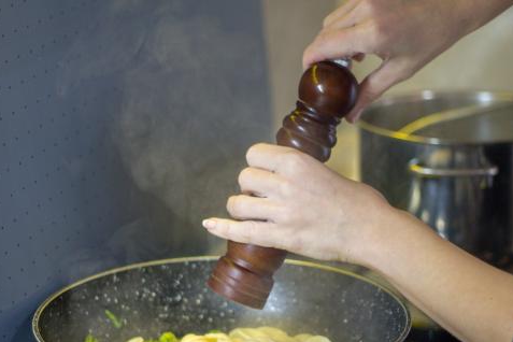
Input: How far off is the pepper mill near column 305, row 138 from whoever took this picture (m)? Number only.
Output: 1.132
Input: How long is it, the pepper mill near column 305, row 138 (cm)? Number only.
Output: 21.6
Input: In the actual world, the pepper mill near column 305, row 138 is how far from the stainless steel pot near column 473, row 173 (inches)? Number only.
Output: 16.1
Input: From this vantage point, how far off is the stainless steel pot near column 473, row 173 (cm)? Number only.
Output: 149.4
